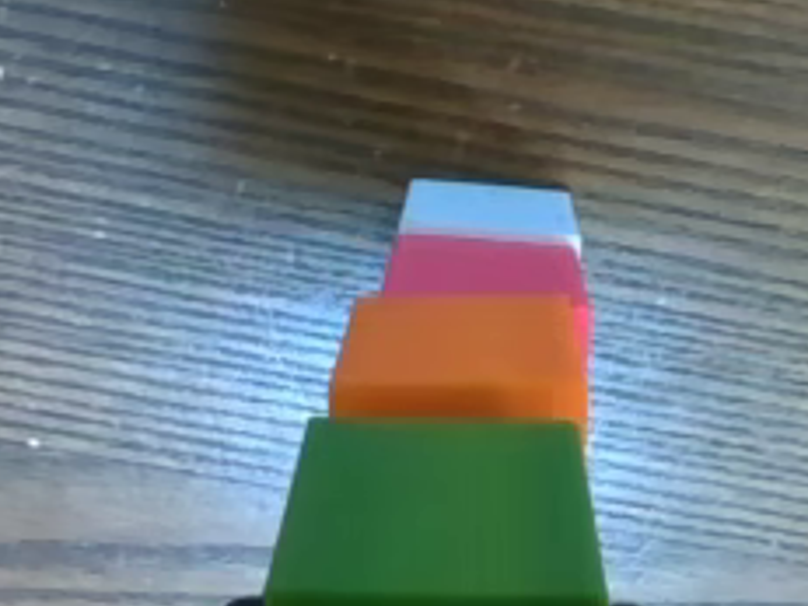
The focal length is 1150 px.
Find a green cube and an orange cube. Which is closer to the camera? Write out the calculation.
Green cube: at (435, 569), depth ≈ 8.8 cm
Orange cube: at (445, 355), depth ≈ 12.0 cm
Depths: 8.8 < 12.0
Closer to the camera: green cube
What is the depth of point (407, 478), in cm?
10.0
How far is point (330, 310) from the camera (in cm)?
19.2
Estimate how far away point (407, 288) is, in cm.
14.1
